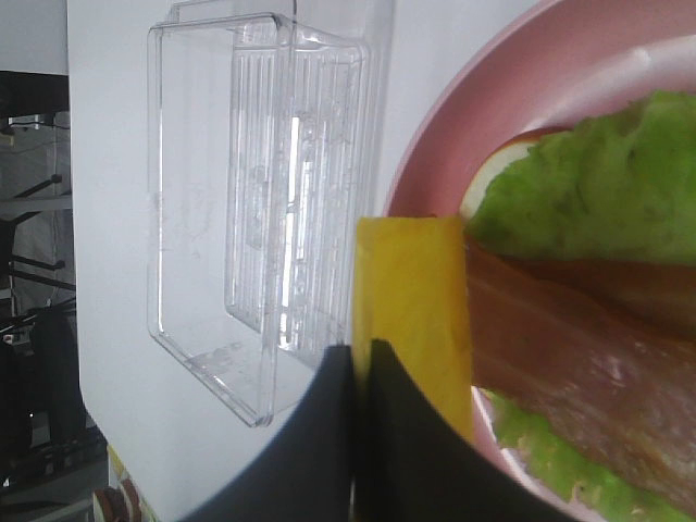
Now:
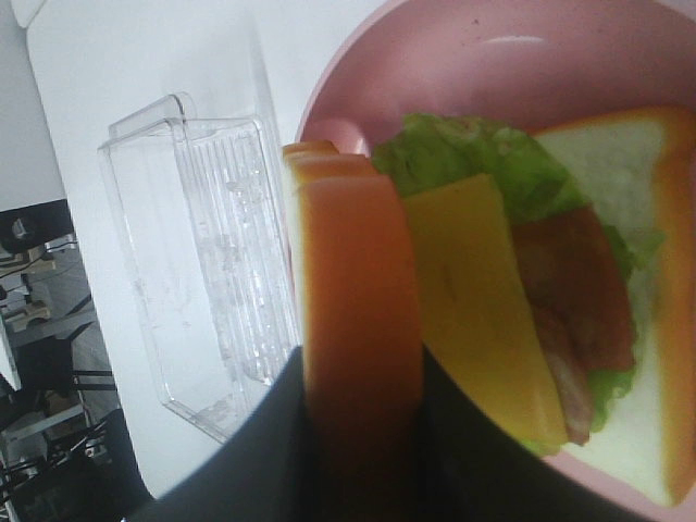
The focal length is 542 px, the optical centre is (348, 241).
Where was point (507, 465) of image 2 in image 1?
on the gripper
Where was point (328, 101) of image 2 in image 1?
[517, 46]
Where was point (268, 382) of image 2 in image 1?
[279, 342]
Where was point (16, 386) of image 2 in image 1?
out of view
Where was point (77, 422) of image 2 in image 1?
[3, 306]
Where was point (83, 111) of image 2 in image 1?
out of view
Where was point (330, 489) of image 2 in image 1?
moved
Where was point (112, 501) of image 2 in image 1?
[24, 395]
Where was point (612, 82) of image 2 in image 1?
out of view
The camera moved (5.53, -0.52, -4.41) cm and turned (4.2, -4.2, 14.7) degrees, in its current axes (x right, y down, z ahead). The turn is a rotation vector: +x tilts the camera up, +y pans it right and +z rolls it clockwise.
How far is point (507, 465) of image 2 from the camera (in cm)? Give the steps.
Same point in image 1: it moves with the camera, so can't triangulate
Estimated depth ≈ 7.2 cm
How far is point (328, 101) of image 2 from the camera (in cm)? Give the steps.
Same point in image 1: (517, 46)
Lens distortion: small
Corrected for the turn = (517, 46) rotated by (-4.2, 4.2, -14.7) degrees = (506, 45)
Parallax in x = 506 - 328 = 178 px
Pixels from centre = 506 - 348 = 158 px
Depth = (focal length × move right - pixels from centre × move ahead) / parallax = (542 × 5.53 - 158 × (-4.41)) / 178 = (2997.26 - (-696.78)) / 178 = 3694.04 / 178 = 20.8 cm
